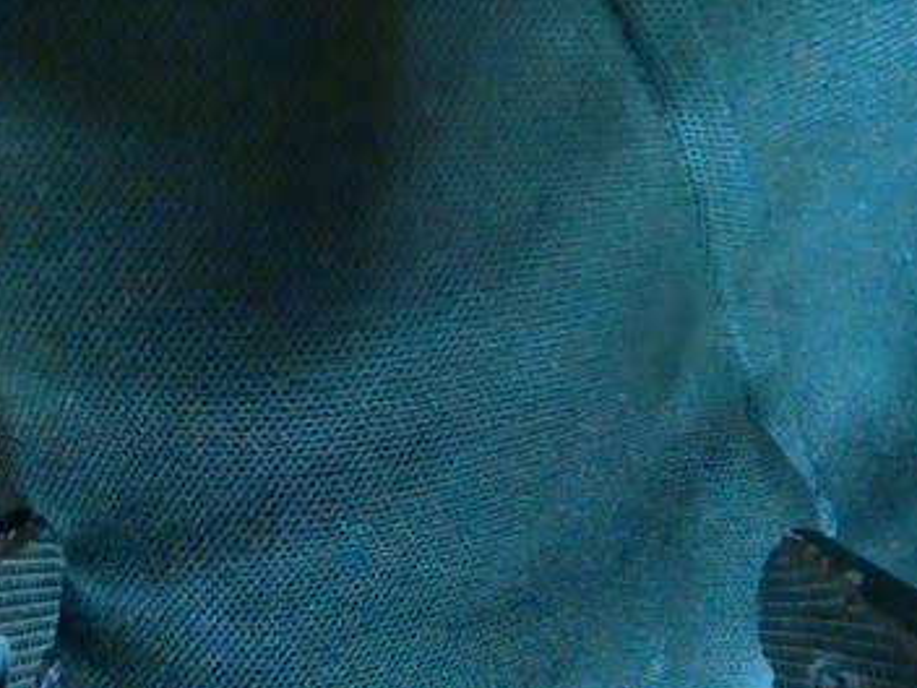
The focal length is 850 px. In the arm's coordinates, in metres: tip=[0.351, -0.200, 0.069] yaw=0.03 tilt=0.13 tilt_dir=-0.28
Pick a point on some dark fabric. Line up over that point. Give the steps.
Dark fabric: pixel (509, 175)
Spot straight below the gripper: (402, 518)
Gap right in the picture ≈ 0.015 m
Gap up in the picture ≈ 0.034 m
Picture right, in the arm's axes = (cos(yaw), sin(yaw)) = (cos(0.03), sin(0.03)) = (1.000, 0.030)
Picture up, in the arm's axes = (-sin(yaw), cos(yaw)) = (-0.030, 1.000)
Move = gap right * picture right + gap up * picture up = 0.015 * (1.000, 0.030) + 0.034 * (-0.030, 1.000) = (0.014, 0.034) m
Target = tip + move = (0.351, -0.200) + (0.014, 0.034) = (0.365, -0.166) m
Length of the move = sqrt(0.014^2 + 0.034^2) = 0.037 m
Lined up to begin with (within 0.02 m)? 0.037 >= 0.02, so no
